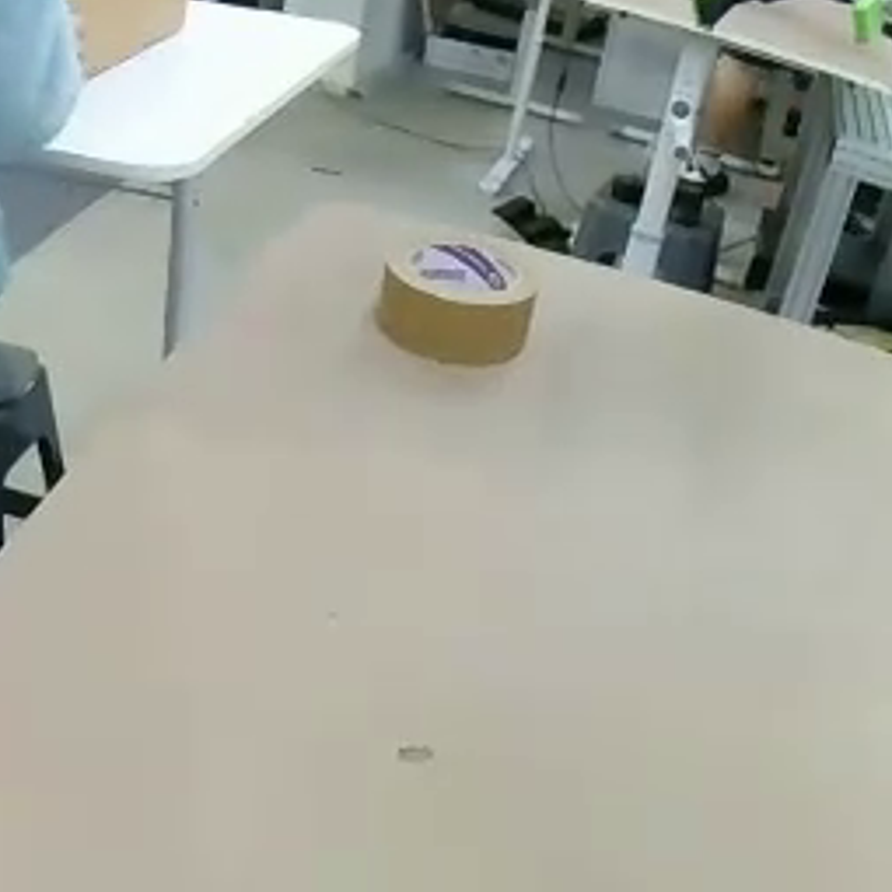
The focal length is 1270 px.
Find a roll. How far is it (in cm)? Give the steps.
Pixel: (456, 302)
Opposite edges: (382, 284), (529, 318)
Size in the image = sqrt((529 - 382)**2 + (318 - 284)**2) = 151 px
True size ~ 10.3 cm
Depth = focal length * true size / size in the image = 1270 * 10.3 / 151 = 86.6 cm
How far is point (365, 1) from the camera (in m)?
3.548
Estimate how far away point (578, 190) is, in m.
3.421
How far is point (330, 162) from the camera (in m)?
3.325
